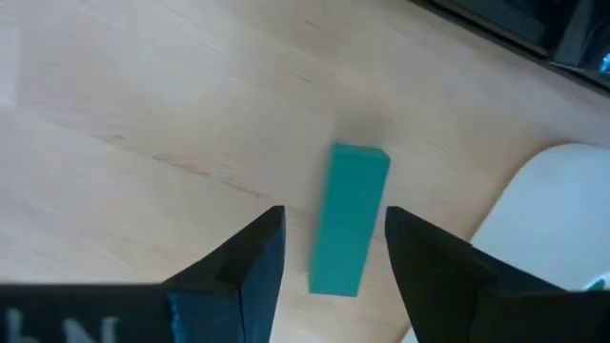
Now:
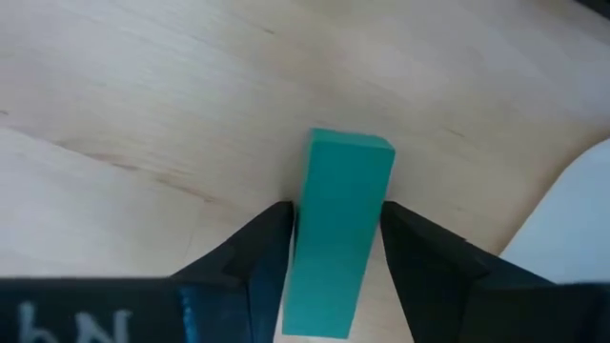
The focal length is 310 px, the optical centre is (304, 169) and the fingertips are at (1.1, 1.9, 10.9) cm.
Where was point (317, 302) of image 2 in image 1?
[335, 268]
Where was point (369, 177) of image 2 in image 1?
[373, 178]
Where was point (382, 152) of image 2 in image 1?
[382, 162]
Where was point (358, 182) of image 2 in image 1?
[366, 181]
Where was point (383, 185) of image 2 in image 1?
[381, 185]
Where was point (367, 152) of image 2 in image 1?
[371, 162]
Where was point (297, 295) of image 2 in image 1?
[321, 263]
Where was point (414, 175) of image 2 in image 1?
[406, 176]
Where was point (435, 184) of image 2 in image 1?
[421, 182]
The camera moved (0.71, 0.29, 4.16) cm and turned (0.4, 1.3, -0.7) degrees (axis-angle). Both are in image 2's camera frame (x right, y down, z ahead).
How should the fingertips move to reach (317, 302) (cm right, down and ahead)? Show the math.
In image 1: (335, 268)
Lens distortion: small
Corrected for the turn = (335, 268) rotated by (-0.4, -1.3, 0.7) degrees = (327, 271)
Shift in y = 271 - 302 = -31 px
Pixels from centre = 271 - 169 = 102 px
Depth = (focal length * move down - pixels from centre * move ahead) / shift = (310 * 0.29 - 102 * 4.16) / (-31) = (89.9 - 424.32) / (-31) = -334.42 / (-31) = 10.8 cm
Right of the camera = (x - centre x) * depth / focal length = (317 - 304) * 10.8 / 310 = 0.5 cm
Down from the camera = (y - centre y) * depth / focal length = (302 - 169) * 10.8 / 310 = 4.6 cm
From the fingertips = (right, down, depth) - fingertips = (0.5, 4.6, 10.8) - (1.1, 1.9, 10.9) = (-0.6, 2.7, -0.1) cm
Would the fingertips close on that exact spot? no
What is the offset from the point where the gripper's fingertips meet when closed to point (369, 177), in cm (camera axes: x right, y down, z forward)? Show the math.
In image 1: (373, 178)
Lens distortion: small
Corrected for the turn = (373, 178) rotated by (-0.4, -1.3, 0.7) degrees = (366, 181)
Shift in y = 181 - 177 = 4 px, too small to triangulate
Depth by eye ~ 9.5 cm
Right of the camera = (x - centre x) * depth / focal length = (369 - 304) * 9.5 / 310 = 2.0 cm
Down from the camera = (y - centre y) * depth / focal length = (177 - 169) * 9.5 / 310 = 0.2 cm
From the fingertips = (right, down, depth) - fingertips = (2.0, 0.2, 9.5) - (1.1, 1.9, 10.9) = (0.9, -1.7, -1.4) cm
Would the fingertips close on that exact spot? no
